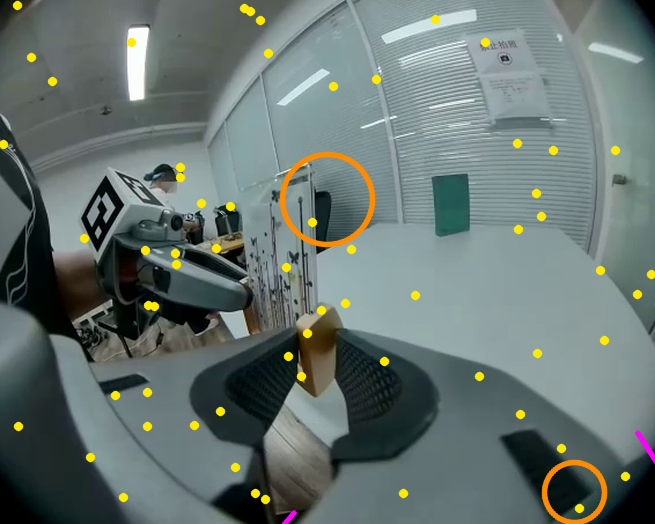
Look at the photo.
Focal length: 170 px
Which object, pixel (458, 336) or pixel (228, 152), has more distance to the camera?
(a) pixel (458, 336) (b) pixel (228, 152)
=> b
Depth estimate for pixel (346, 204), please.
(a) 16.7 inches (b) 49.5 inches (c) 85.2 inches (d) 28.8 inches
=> b
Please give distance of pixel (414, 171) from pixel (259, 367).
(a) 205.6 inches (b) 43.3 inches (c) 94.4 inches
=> b
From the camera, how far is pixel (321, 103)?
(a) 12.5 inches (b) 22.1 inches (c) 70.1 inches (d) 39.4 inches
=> d
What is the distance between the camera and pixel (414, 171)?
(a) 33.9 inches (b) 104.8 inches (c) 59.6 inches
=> a
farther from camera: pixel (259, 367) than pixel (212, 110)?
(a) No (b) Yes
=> a
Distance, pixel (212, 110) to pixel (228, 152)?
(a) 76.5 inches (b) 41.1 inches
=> b
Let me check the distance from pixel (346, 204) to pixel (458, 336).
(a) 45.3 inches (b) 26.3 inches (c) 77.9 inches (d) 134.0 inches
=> a
